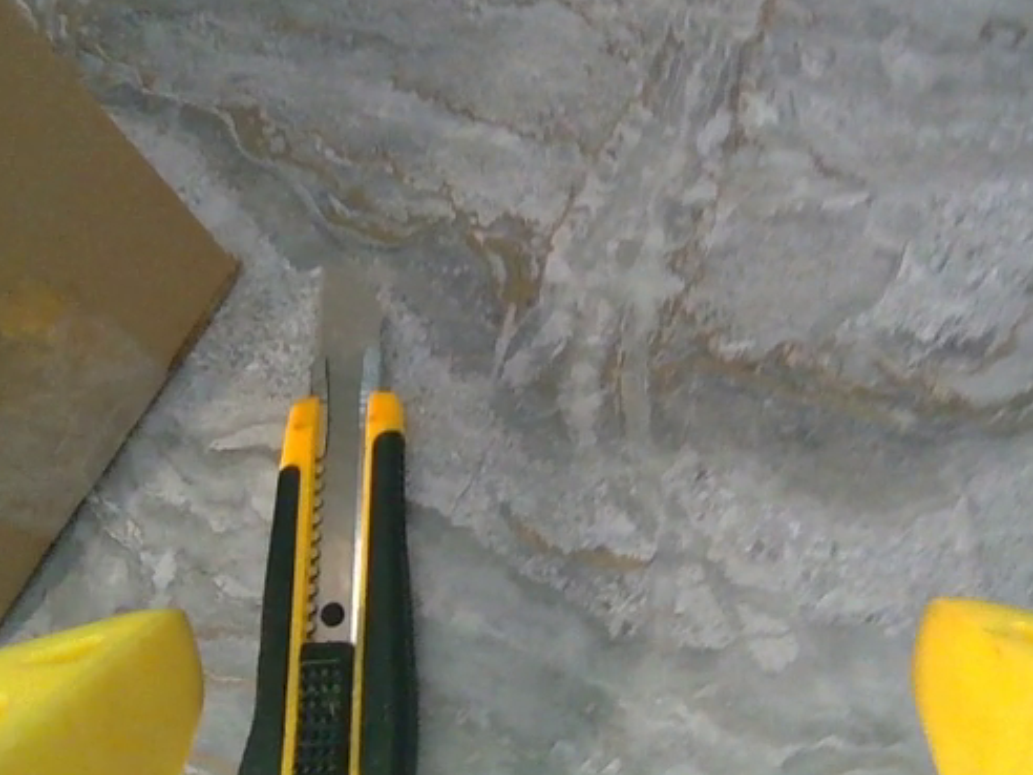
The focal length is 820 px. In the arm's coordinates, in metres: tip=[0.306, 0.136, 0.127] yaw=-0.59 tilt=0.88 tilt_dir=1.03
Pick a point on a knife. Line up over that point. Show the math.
Knife: pixel (328, 755)
Spot straight below the gripper: (585, 687)
Offset right in the image ~ -0.054 m
Offset up in the image ~ -0.012 m
Image right, in the arm's axes = (cos(yaw), sin(yaw)) = (cos(-0.59), sin(-0.59)) = (0.831, -0.556)
Image up, in the arm's axes = (-sin(yaw), cos(yaw)) = (0.556, 0.831)
Move = offset right * image right + offset up * image up = -0.054 * (0.831, -0.556) + (-0.012) * (0.556, 0.831) = (-0.052, 0.020) m
Goal = tip + move = (0.306, 0.136) + (-0.052, 0.020) = (0.254, 0.156) m
Distance to move = sqrt((-0.052)**2 + 0.020**2) = 0.056 m
Lined up before the move (within 0.02 m)? 0.056 >= 0.02, so no
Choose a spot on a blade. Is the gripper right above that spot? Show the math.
Blade: pixel (347, 368)
Spot straight below the gripper: (585, 687)
Offset right in the image ~ -0.062 m
Offset up in the image ~ 0.082 m
Image right, in the arm's axes = (cos(yaw), sin(yaw)) = (cos(-0.59), sin(-0.59)) = (0.831, -0.556)
Image up, in the arm's axes = (-sin(yaw), cos(yaw)) = (0.556, 0.831)
Move = offset right * image right + offset up * image up = -0.062 * (0.831, -0.556) + 0.082 * (0.556, 0.831) = (-0.006, 0.103) m
Goal = tip + move = (0.306, 0.136) + (-0.006, 0.103) = (0.300, 0.239) m
Distance to move = sqrt((-0.006)**2 + 0.103**2) = 0.103 m
Lined up (within 0.02 m)? 0.103 >= 0.02, so no
